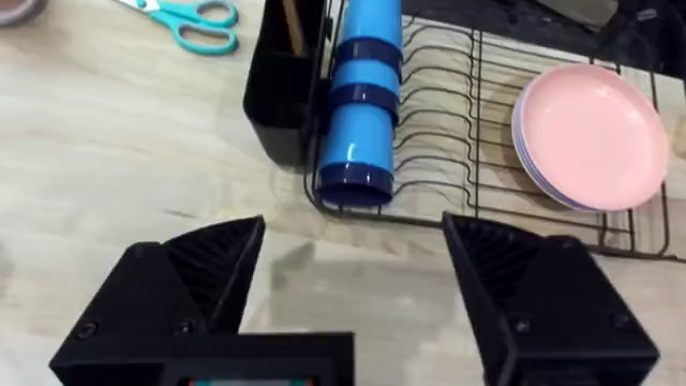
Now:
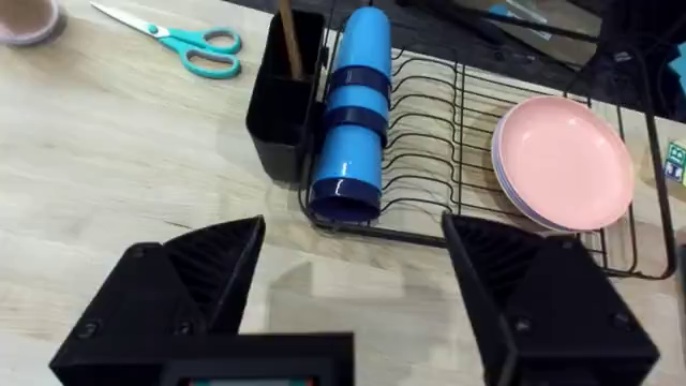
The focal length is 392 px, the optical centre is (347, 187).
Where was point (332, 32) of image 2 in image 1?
[336, 1]
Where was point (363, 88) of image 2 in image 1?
[372, 62]
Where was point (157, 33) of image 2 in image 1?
[145, 7]
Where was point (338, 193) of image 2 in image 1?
[345, 179]
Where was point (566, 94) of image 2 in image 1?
[593, 61]
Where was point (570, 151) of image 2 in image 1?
[598, 125]
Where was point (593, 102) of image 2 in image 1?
[623, 69]
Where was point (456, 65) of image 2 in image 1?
[472, 33]
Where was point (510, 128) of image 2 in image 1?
[533, 101]
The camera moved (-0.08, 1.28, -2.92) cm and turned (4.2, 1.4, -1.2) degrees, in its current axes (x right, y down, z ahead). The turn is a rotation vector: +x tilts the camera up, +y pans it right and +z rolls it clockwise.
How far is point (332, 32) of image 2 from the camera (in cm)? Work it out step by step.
In image 1: (336, 1)
Lens distortion: small
Corrected for the turn = (336, 1) rotated by (-4.2, -1.4, 1.2) degrees = (330, 35)
Shift in y = 35 - 32 = 3 px, too small to triangulate
Estimated depth ≈ 55.0 cm
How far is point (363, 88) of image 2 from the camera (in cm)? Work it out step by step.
In image 1: (372, 62)
Lens distortion: small
Corrected for the turn = (372, 62) rotated by (-4.2, -1.4, 1.2) degrees = (364, 94)
Shift in y = 94 - 88 = 6 px, too small to triangulate
Estimated depth ≈ 41.9 cm
